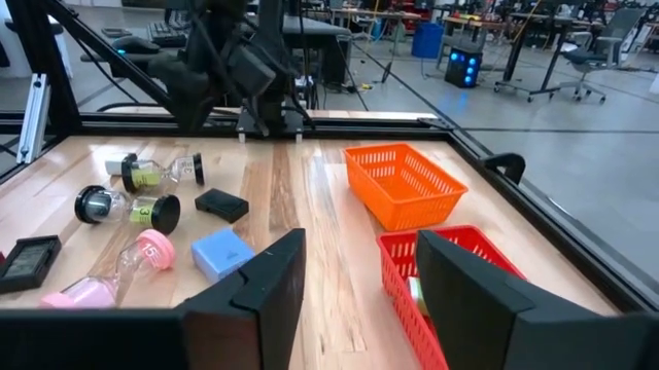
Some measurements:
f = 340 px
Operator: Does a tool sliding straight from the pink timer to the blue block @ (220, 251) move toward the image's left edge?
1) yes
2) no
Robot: 2
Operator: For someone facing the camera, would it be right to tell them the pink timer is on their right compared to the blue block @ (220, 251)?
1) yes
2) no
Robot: 1
